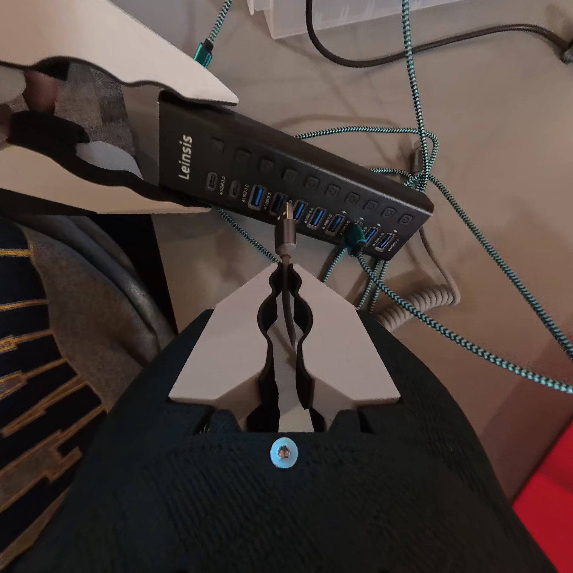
> How far is it from the spot at pixel [254, 55] over to the teal plug at [355, 235]?
around 18.4 cm
> Which of the two, the spot at pixel [493, 463] or the hub at [279, 167], is further from the camera?
the spot at pixel [493, 463]
> Going by depth from the camera, is the spot at pixel [471, 131] the nearer one relative to the teal plug at [355, 235]? Answer yes or no.
no
> For this image, determine the depth of the spot at pixel [362, 373].
around 7.1 cm
> What's the length of the vector from the hub at [279, 167] to the spot at pixel [493, 463]?
around 28.0 cm
> Give the 3D distance separating the spot at pixel [471, 131] and the spot at pixel [329, 211].
around 17.5 cm
> What's the distance from my viewpoint to the spot at pixel [329, 211]?
around 15.2 cm
